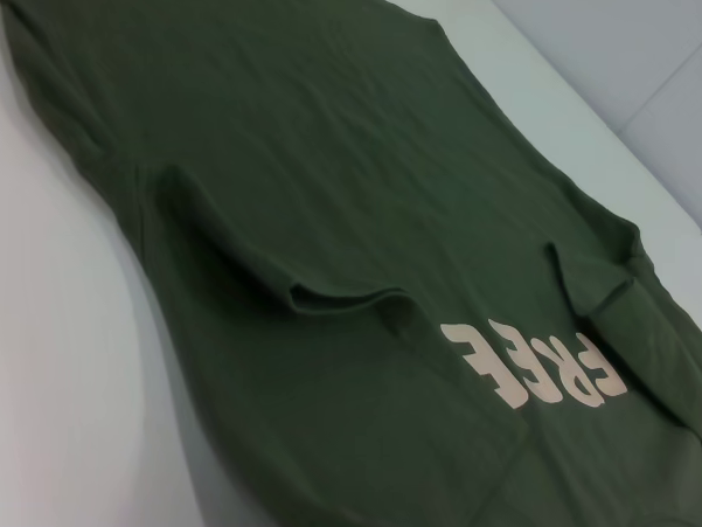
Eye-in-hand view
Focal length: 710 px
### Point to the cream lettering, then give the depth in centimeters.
<539, 368>, 40.2 centimeters

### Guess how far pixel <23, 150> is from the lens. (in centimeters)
28.5 centimeters

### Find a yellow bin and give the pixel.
I'd need a view that shows the yellow bin, and this one doesn't.

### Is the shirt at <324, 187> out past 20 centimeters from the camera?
yes

